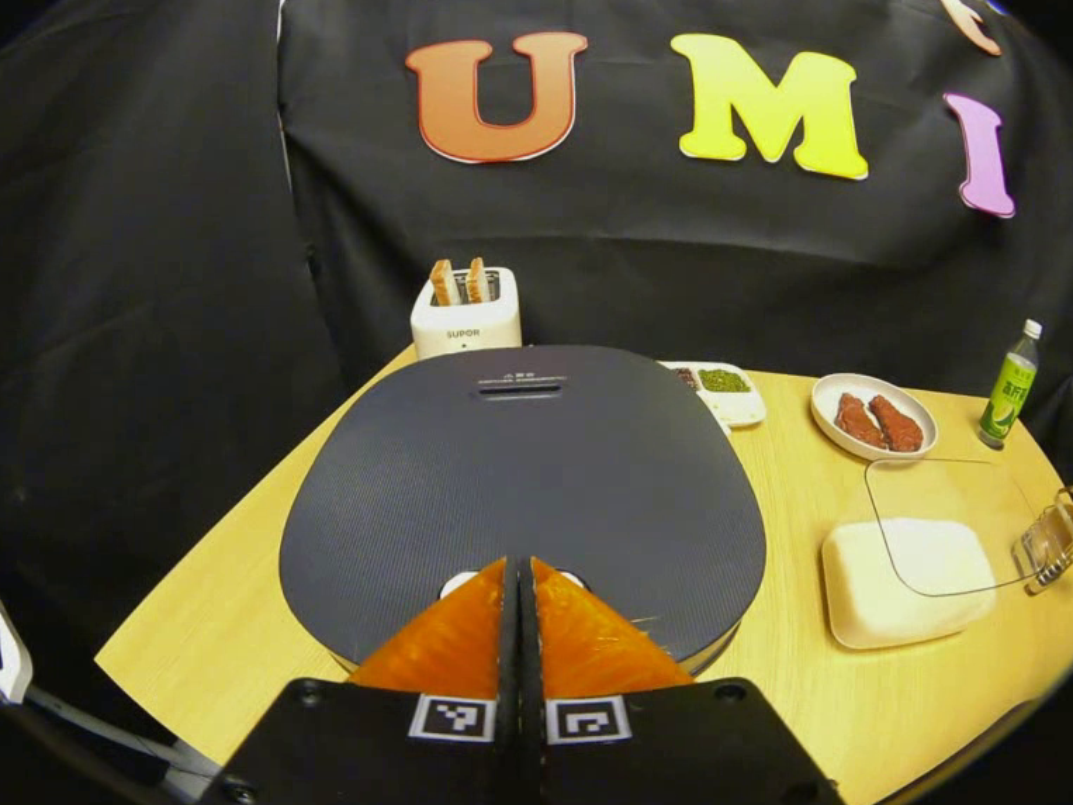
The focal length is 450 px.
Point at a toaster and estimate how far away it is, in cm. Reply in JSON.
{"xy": [466, 313], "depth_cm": 45.1}
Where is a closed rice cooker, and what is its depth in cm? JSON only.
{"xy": [522, 484], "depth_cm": 17.5}
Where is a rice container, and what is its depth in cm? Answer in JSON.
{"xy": [885, 583], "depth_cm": 23.3}
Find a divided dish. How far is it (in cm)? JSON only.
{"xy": [723, 389], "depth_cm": 57.0}
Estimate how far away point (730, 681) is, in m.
0.065
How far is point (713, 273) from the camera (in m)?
0.694
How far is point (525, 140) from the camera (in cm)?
61.1
